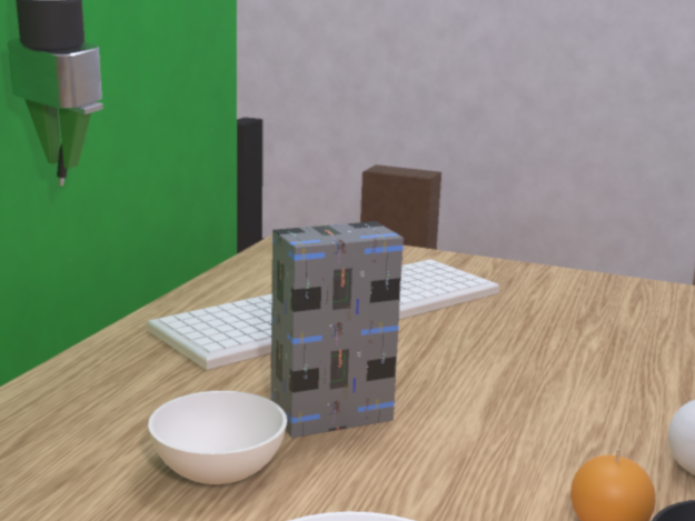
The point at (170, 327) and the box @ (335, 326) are 282 mm apart.
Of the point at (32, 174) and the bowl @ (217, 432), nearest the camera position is the bowl @ (217, 432).
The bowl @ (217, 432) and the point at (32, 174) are 412 mm apart.
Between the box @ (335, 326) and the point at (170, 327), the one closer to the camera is the box @ (335, 326).
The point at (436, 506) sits 726 mm from the camera.
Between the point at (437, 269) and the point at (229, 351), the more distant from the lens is the point at (437, 269).
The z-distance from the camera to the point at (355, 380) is 831 mm.
